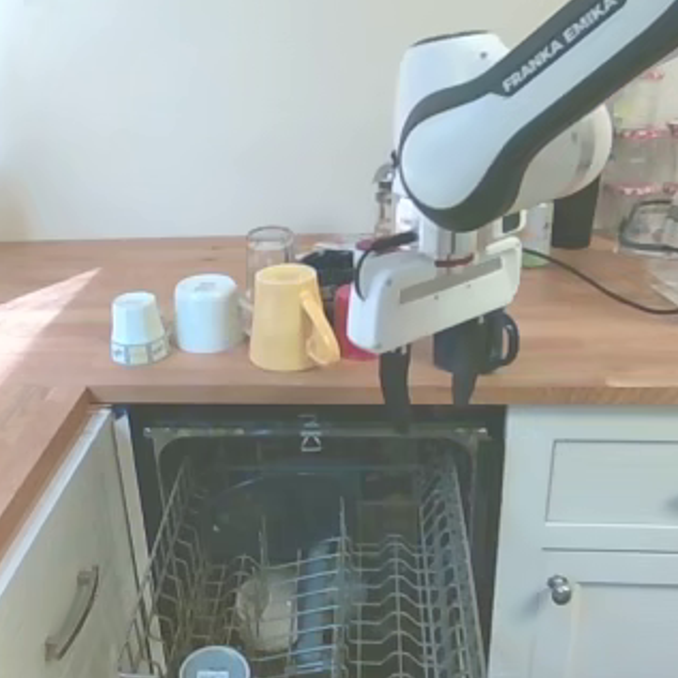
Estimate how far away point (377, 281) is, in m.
0.712
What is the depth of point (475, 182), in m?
0.577
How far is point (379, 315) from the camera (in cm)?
72.1
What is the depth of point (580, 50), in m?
0.515
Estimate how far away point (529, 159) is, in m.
0.565
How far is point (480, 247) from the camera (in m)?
0.735
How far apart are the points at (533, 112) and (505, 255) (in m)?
0.274
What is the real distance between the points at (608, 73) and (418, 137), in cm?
13.2
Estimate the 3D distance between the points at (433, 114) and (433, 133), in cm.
1.4
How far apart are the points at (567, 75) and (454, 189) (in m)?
0.101
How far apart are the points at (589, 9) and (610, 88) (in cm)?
4.9
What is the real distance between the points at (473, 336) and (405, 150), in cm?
27.0
